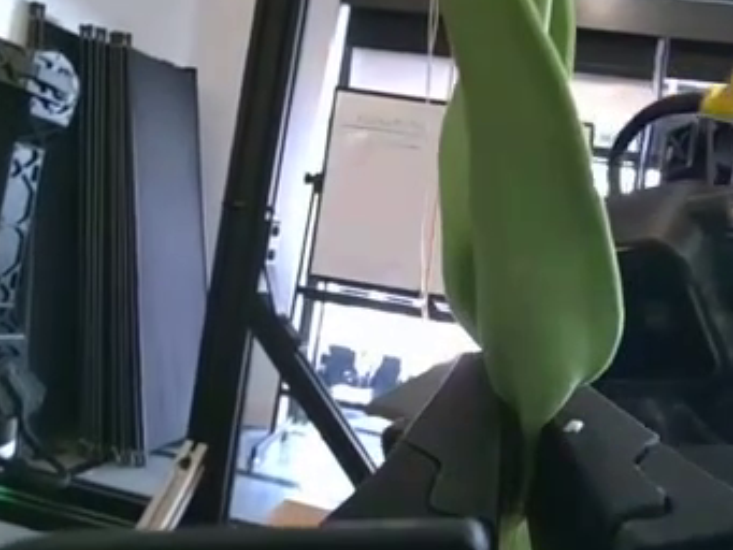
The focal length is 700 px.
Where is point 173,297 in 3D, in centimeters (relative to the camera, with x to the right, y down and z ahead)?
(-82.9, 9.7, 318.2)

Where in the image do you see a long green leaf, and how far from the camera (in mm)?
[529, 200], 82 mm

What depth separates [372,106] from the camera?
3.125 m

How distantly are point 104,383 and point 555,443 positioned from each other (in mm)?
3148

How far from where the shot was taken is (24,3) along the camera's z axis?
8.256 feet

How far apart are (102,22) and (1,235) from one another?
95.78 inches

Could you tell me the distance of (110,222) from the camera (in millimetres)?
2911

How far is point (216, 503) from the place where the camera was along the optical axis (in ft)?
1.941

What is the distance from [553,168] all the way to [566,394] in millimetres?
29

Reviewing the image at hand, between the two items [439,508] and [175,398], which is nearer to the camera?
[439,508]

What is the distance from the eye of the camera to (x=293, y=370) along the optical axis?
0.568 metres

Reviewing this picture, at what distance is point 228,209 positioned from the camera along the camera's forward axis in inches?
22.83

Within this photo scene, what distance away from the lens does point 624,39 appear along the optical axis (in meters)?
2.746

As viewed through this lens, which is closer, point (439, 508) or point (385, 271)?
point (439, 508)

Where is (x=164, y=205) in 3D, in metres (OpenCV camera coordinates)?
(-0.830, -0.294, 3.047)

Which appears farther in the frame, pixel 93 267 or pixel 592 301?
pixel 93 267

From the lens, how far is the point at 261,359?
0.593 metres
